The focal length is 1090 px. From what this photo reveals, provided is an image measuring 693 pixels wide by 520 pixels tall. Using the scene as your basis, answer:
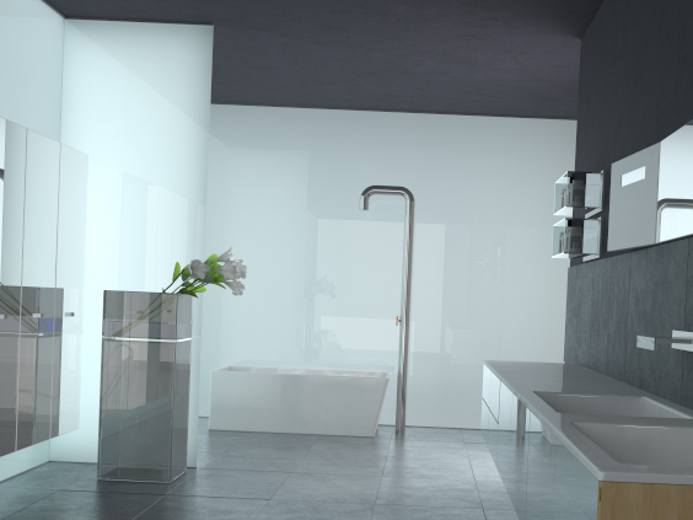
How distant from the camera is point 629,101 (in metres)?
6.78

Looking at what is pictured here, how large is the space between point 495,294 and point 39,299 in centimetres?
643

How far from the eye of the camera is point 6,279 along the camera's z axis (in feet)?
24.2

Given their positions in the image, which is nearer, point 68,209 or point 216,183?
point 68,209

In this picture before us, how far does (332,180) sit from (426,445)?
11.8 ft

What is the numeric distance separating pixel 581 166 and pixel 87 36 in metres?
4.31

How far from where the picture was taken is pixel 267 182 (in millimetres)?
13279

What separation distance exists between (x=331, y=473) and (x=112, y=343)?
216 centimetres

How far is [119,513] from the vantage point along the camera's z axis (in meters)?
7.37

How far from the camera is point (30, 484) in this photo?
8.30 metres

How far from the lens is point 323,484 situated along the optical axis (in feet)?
28.6

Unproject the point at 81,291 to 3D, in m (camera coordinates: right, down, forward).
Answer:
(-2.12, 0.26, 8.94)

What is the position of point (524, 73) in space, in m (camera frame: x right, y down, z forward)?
(1.74, -1.82, 10.69)

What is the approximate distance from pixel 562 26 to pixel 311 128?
4918 mm

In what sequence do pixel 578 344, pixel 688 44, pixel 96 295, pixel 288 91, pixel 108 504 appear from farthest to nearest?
1. pixel 288 91
2. pixel 96 295
3. pixel 578 344
4. pixel 108 504
5. pixel 688 44

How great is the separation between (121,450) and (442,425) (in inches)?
209

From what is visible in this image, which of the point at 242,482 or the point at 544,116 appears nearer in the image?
the point at 242,482

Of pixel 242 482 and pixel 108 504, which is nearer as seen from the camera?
pixel 108 504

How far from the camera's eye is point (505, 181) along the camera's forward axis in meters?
13.1

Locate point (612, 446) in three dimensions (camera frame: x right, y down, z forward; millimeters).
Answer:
(993, 696, 3979)

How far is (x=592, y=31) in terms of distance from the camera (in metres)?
8.57

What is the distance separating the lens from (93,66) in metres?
9.55

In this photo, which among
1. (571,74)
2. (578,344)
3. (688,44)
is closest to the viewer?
(688,44)
